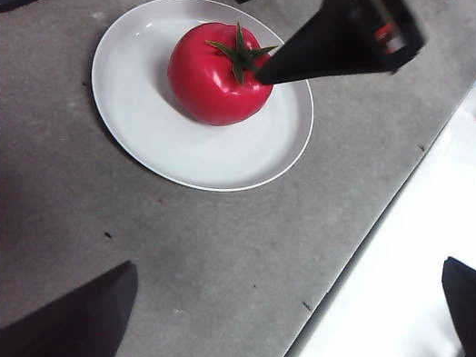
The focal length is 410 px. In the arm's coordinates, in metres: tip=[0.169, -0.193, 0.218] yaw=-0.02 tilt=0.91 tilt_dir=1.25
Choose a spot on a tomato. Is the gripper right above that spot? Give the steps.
Tomato: at (216, 57)
Spot straight below the gripper: (195, 342)
Gap right in the image ≈ -0.015 m (measured in the arm's xy plane; from this camera angle, the point appears right of the landing spot)
Gap up in the image ≈ 0.190 m
Image right, in the arm's axes = (cos(yaw), sin(yaw)) = (cos(-0.02), sin(-0.02)) = (1.000, -0.020)
Image up, in the arm's axes = (-sin(yaw), cos(yaw)) = (0.020, 1.000)
Move = gap right · image right + gap up · image up = -0.015 · (1.000, -0.020) + 0.190 · (0.020, 1.000) = (-0.011, 0.190) m
Target = tip + move = (0.169, -0.193) + (-0.011, 0.190) = (0.158, -0.003) m
Distance to move = √((-0.011)² + 0.190²) = 0.190 m
Lined up (within 0.02 m)? 0.190 ≥ 0.02, so no
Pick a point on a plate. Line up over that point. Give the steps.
Plate: at (241, 156)
Spot straight below the gripper: (195, 342)
Gap right in the image ≈ 0.022 m
Gap up in the image ≈ 0.146 m
Image right, in the arm's axes = (cos(yaw), sin(yaw)) = (cos(-0.02), sin(-0.02)) = (1.000, -0.020)
Image up, in the arm's axes = (-sin(yaw), cos(yaw)) = (0.020, 1.000)
Move = gap right · image right + gap up · image up = 0.022 · (1.000, -0.020) + 0.146 · (0.020, 1.000) = (0.025, 0.146) m
Target = tip + move = (0.169, -0.193) + (0.025, 0.146) = (0.194, -0.047) m
Distance to move = √(0.025² + 0.146²) = 0.148 m
Lined up already (within 0.02 m)? 0.148 ≥ 0.02, so no
